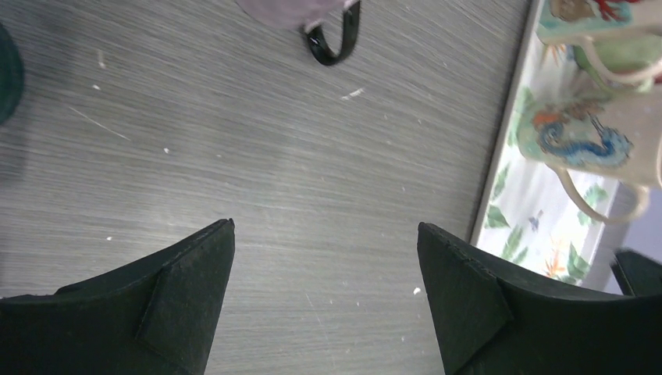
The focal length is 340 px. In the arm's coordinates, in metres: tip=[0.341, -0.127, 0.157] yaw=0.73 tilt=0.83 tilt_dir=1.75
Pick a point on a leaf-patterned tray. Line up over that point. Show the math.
Leaf-patterned tray: pixel (534, 230)
Spot straight below the gripper: (241, 182)
Gap right in the picture ~ 0.406 m
Gap up in the picture ~ -0.102 m
Picture right, in the arm's axes = (cos(yaw), sin(yaw)) = (cos(0.73), sin(0.73)) = (0.745, 0.667)
Picture up, in the arm's axes = (-sin(yaw), cos(yaw)) = (-0.667, 0.745)
Move = gap right * picture right + gap up * picture up = 0.406 * (0.745, 0.667) + (-0.102) * (-0.667, 0.745) = (0.371, 0.195) m
New position = tip + move = (0.341, -0.127) + (0.371, 0.195) = (0.712, 0.068) m
Distance to move = sqrt(0.371**2 + 0.195**2) = 0.419 m
Lined up before the move (within 0.02 m)? 0.419 >= 0.02, so no
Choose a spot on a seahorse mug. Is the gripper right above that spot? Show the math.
Seahorse mug: pixel (594, 134)
Spot straight below the gripper: (241, 182)
Gap right in the picture ~ 0.320 m
Gap up in the picture ~ 0.035 m
Picture right, in the arm's axes = (cos(yaw), sin(yaw)) = (cos(0.73), sin(0.73)) = (0.745, 0.667)
Picture up, in the arm's axes = (-sin(yaw), cos(yaw)) = (-0.667, 0.745)
Move = gap right * picture right + gap up * picture up = 0.320 * (0.745, 0.667) + 0.035 * (-0.667, 0.745) = (0.215, 0.240) m
New position = tip + move = (0.341, -0.127) + (0.215, 0.240) = (0.556, 0.113) m
Distance to move = sqrt(0.215**2 + 0.240**2) = 0.322 m
Lined up (within 0.02 m)? 0.322 >= 0.02, so no
